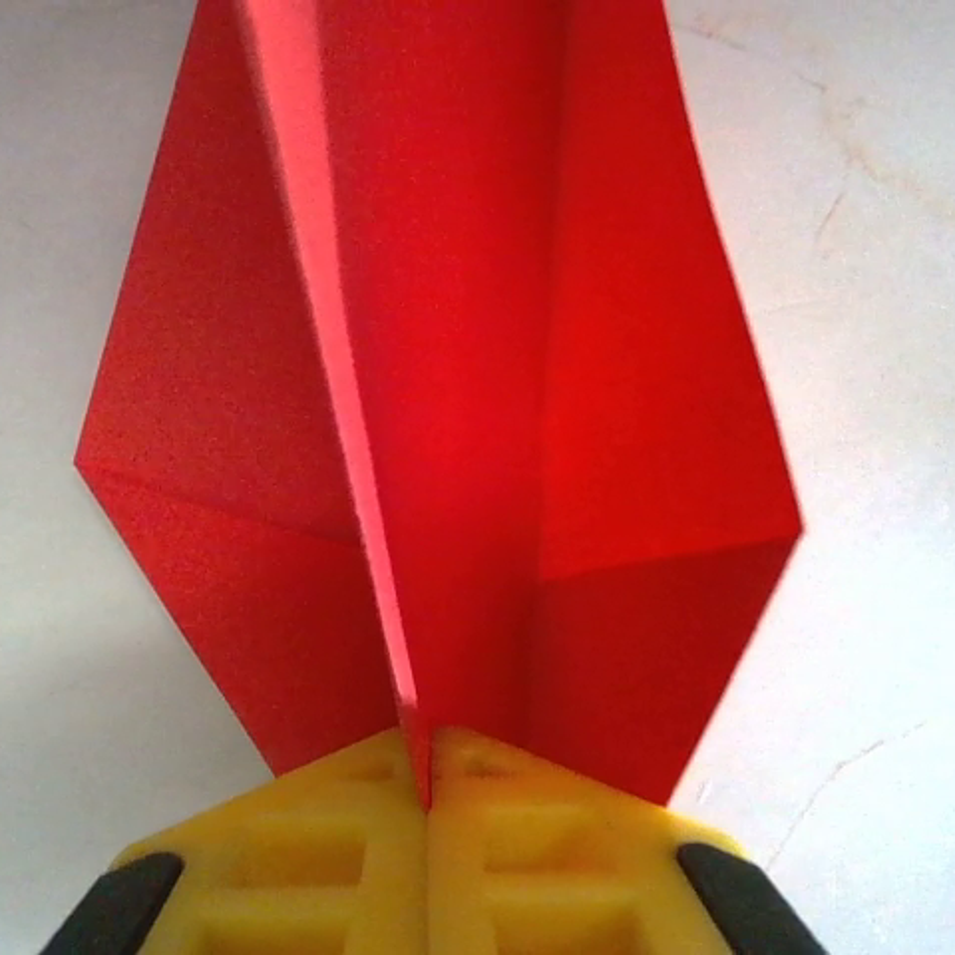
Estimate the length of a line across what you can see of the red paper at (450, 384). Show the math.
Actual size ≈ 8.4 cm
Endpoints: (104, 357), (768, 409)
Size in the image = √((768 − 104)² + (409 − 357)²) = 666 px
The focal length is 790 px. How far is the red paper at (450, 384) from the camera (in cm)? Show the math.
Distance = focal length × actual size / size in the image = 790 × 8.4 / 666 = 10.0 cm
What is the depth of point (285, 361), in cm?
9.0
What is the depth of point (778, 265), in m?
0.100
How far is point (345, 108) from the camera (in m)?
0.085
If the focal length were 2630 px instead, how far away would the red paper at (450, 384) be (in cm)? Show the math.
Distance = focal length × actual size / size in the image = 2630 × 8.4 / 666 = 33.2 cm
